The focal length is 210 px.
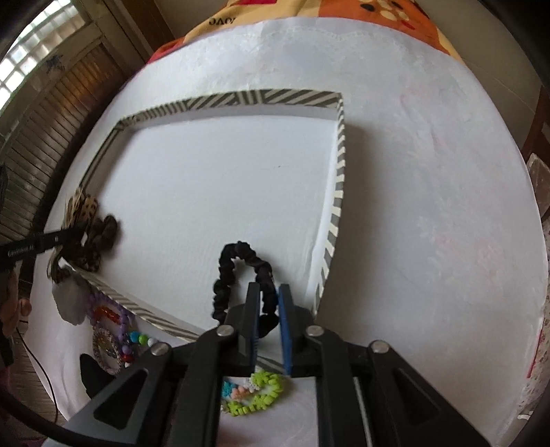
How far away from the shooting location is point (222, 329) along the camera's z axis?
7.1 centimetres

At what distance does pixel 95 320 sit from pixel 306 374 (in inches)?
8.88

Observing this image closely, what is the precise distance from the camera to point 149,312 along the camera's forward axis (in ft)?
0.47

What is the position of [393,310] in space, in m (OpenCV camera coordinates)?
(0.086, 0.061, 0.125)

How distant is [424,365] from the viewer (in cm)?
10.2

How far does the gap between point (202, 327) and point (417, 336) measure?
0.538 feet

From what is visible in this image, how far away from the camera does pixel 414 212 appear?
0.486 ft

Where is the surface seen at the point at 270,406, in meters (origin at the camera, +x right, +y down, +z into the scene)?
(-0.001, 0.132, 0.111)

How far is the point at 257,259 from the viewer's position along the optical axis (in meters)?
0.14

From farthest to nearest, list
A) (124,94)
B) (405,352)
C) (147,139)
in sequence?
(124,94) → (147,139) → (405,352)

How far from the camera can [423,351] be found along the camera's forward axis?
107 millimetres

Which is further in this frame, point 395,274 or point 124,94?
point 124,94

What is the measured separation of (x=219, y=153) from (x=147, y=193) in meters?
0.09

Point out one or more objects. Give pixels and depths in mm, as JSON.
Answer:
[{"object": "white tablecloth", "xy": [430, 206], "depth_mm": 147}, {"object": "bow scrunchie", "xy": [92, 234], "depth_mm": 172}, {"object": "black scrunchie", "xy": [226, 272], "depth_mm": 144}]

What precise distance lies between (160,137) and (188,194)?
0.12 m

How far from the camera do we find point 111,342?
0.13 metres

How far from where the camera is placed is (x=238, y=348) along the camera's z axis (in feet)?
0.21

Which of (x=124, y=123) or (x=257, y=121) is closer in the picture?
(x=257, y=121)
